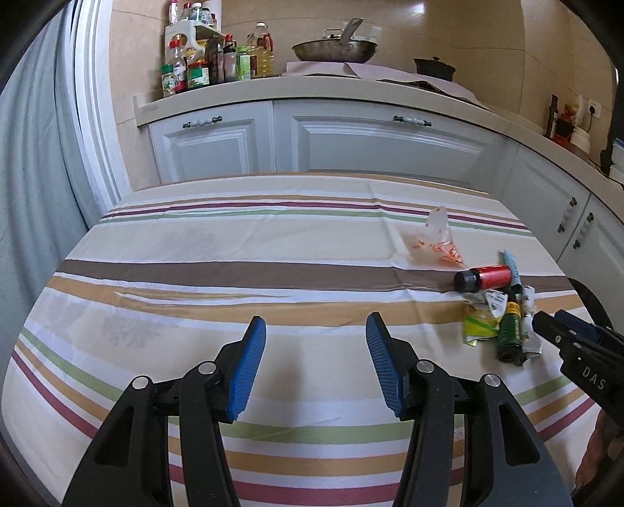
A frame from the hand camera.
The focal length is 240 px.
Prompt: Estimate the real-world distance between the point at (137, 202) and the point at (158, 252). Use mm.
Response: 204 millimeters

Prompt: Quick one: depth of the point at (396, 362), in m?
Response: 0.080 meters

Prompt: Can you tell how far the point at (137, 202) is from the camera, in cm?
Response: 33.7 centimeters

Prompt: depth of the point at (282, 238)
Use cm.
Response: 25.1 centimeters

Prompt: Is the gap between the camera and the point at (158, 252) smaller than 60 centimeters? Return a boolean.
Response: True

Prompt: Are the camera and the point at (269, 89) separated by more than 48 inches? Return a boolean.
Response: False

